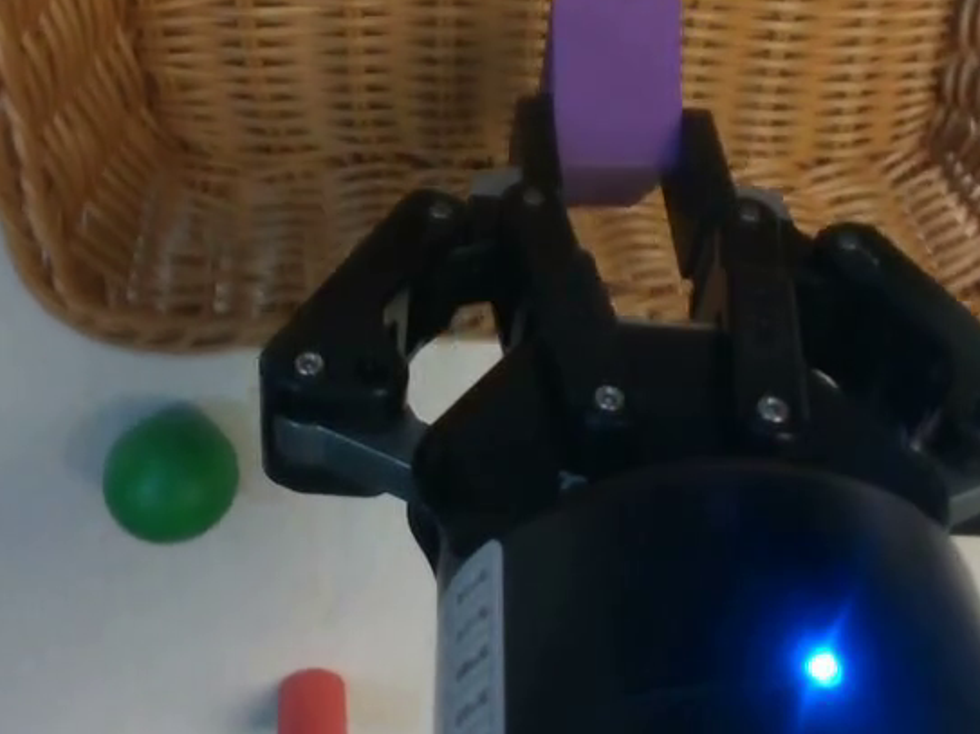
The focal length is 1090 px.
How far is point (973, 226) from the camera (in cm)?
33.0
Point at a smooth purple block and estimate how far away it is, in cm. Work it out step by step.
Pixel: (610, 89)
Edge pixels: (549, 94), (681, 94)
Span in the image = 681 − 549 = 132 px
Real span ≈ 2.5 cm
Depth = focal length × real span / span in the image = 1090 × 2.5 / 132 = 20.6 cm
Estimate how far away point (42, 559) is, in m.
0.409
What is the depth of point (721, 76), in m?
0.326
